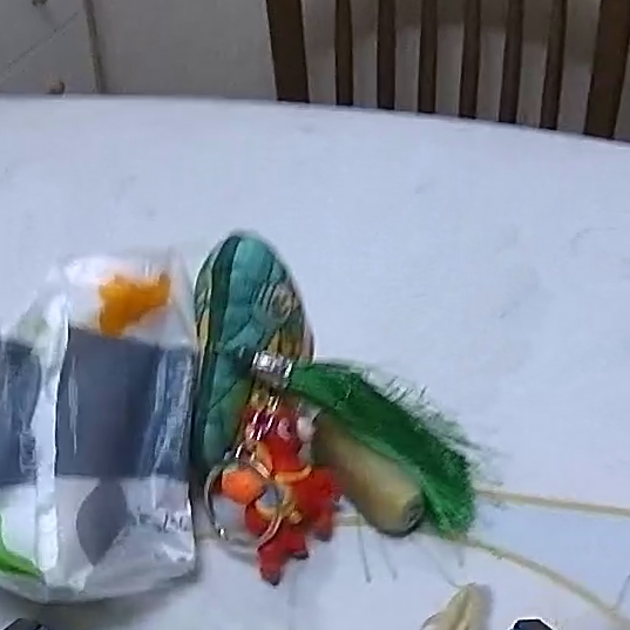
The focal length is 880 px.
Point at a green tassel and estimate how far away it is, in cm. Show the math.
Position in the image: (388, 418)
Edges: (321, 362), (476, 503)
Span in pixels = √((476 - 321)² + (503 - 362)²) = 210 px
Physical span ≈ 7.0 cm
Distance from the camera = focal length · physical span / span in pixels = 880 · 7.0 / 210 = 29.3 cm
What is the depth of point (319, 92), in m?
1.086
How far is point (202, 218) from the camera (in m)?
0.442
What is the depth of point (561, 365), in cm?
34.6
